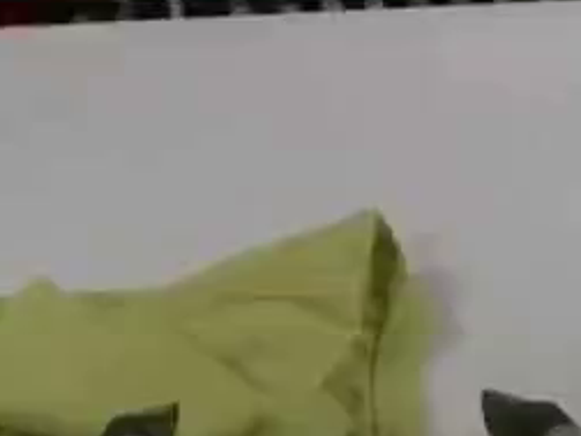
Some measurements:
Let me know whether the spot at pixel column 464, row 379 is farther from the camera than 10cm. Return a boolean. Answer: True
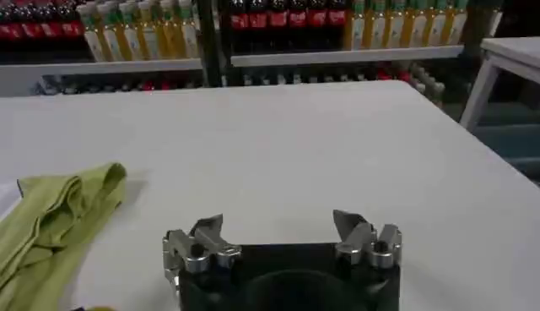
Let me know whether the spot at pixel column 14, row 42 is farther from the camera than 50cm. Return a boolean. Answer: True
